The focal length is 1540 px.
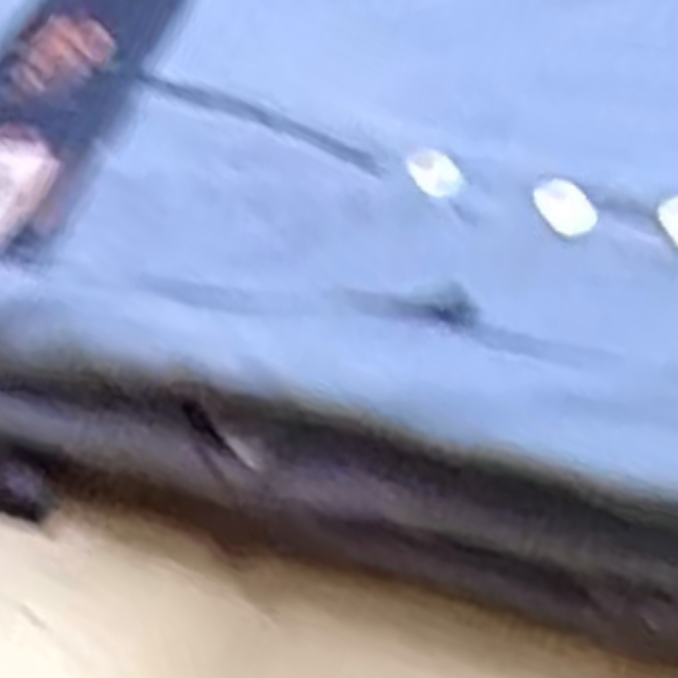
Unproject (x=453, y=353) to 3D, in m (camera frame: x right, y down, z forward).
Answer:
(0.024, 0.003, 0.322)

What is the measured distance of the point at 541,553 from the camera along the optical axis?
32.0 cm

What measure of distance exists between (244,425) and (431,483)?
41mm

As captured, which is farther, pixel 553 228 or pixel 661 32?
pixel 661 32

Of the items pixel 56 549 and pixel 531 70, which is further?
pixel 531 70

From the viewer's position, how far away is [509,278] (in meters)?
0.330

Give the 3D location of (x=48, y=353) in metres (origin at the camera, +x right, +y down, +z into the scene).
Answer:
(-0.064, 0.003, 0.338)

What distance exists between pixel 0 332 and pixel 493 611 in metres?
0.123

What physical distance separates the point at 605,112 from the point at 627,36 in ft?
0.102

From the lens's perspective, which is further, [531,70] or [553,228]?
[531,70]

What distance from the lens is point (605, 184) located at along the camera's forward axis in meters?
0.346

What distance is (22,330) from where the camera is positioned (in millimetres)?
340

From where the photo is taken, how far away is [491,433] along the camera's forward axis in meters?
0.313

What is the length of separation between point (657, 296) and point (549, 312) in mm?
22

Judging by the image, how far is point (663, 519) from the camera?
0.301 m

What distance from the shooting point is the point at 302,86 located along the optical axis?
380 millimetres

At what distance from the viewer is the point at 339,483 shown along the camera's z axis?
32.5 centimetres

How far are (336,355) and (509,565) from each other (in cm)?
5.6

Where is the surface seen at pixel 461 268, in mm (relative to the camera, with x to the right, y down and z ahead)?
(26, -15, 331)

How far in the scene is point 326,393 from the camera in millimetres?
322

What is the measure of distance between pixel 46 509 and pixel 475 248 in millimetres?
111
